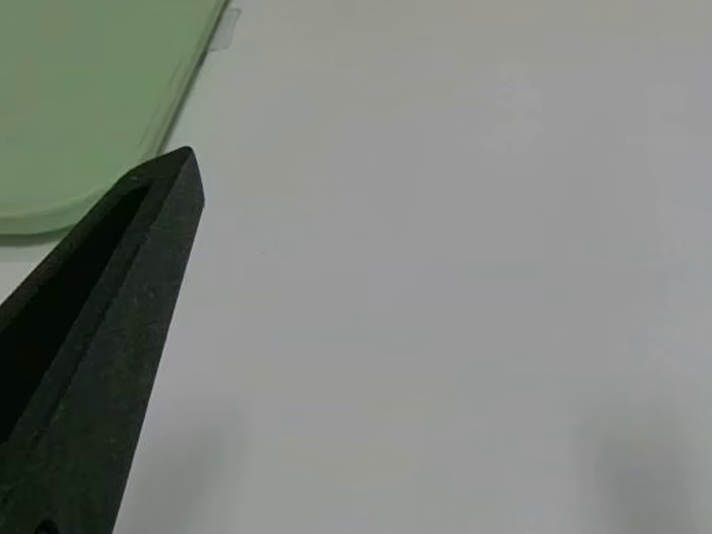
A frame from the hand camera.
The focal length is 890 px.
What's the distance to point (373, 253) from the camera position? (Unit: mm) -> 258 mm
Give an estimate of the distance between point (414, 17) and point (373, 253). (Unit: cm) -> 13.7 cm
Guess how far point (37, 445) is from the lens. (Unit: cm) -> 8.2 cm
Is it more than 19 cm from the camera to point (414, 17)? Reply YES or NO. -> YES
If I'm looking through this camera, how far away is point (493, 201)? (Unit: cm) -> 26.8 cm
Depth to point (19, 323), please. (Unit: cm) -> 9.6 cm
